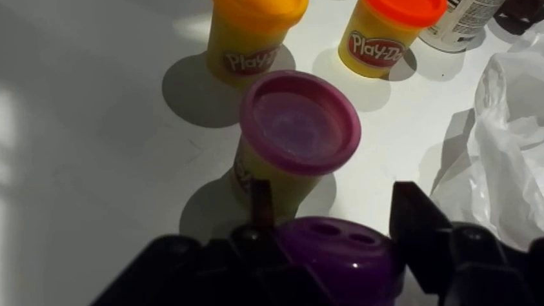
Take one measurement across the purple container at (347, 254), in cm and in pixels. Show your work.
Actual size ≈ 3.8 cm
Opposite edges: (307, 217), (394, 302)
Apparent size = √((394 - 307)² + (302 - 217)²) = 122 px
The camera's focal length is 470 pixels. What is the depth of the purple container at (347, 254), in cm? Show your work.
Distance from the camera = focal length · actual size / apparent size = 470 · 3.8 / 122 = 14.6 cm
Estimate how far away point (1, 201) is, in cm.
20.0
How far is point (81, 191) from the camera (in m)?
0.210
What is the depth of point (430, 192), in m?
0.251
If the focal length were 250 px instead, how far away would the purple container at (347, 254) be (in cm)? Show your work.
Distance from the camera = focal length · actual size / apparent size = 250 · 3.8 / 122 = 7.8 cm
